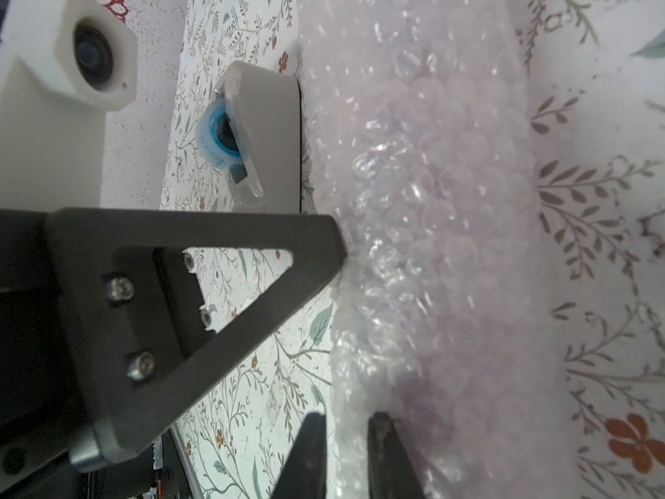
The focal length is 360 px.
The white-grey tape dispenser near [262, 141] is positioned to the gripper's left.
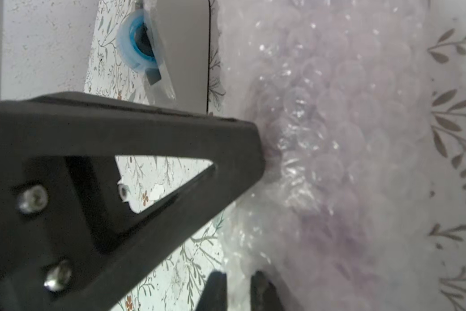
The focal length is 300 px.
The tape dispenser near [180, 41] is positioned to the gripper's left.
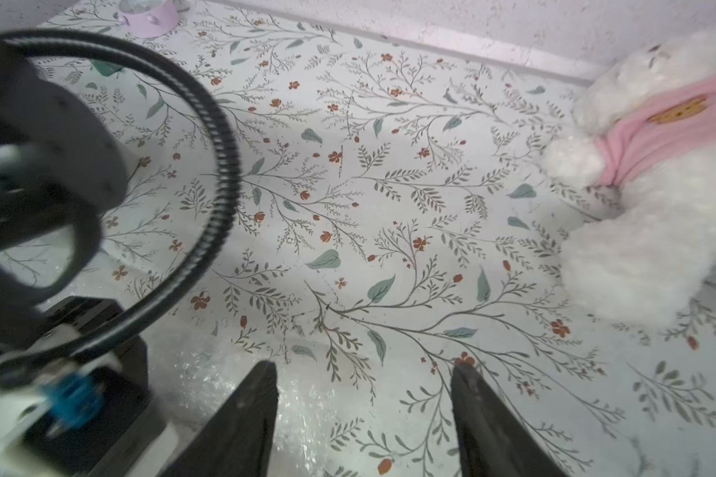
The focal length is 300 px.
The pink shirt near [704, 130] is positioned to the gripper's right.
